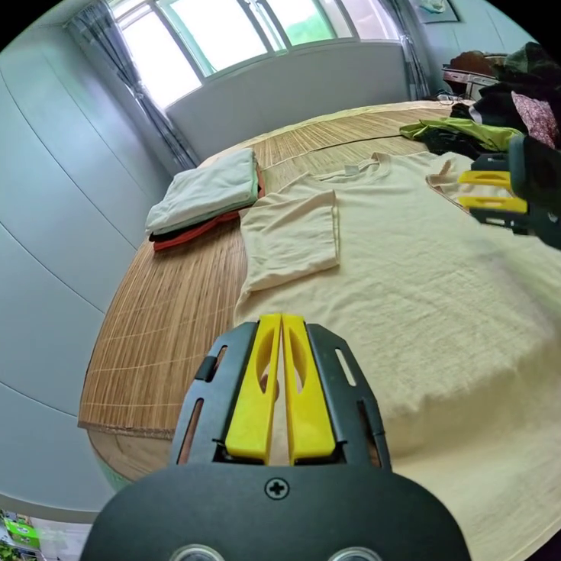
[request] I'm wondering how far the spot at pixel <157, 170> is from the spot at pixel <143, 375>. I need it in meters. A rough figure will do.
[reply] 2.33 meters
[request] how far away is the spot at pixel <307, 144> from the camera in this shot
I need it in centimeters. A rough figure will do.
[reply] 88 centimeters
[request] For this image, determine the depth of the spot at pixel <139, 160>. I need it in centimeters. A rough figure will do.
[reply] 167 centimeters
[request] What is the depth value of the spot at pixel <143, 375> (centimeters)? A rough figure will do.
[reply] 32 centimeters
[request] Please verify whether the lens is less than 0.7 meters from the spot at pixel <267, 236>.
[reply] yes
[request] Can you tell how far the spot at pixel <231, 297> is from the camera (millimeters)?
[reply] 388 millimeters
